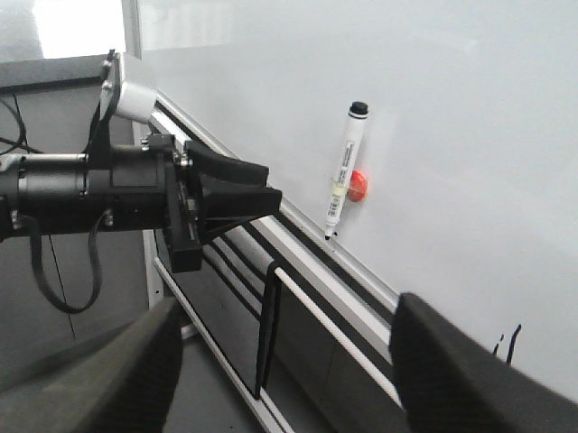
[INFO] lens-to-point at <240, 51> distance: 48 centimetres.
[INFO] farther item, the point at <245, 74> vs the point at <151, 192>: The point at <245, 74>.
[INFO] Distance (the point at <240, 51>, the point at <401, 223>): 26 centimetres.
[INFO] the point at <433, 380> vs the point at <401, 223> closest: The point at <433, 380>.
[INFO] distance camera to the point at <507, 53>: 26 centimetres.
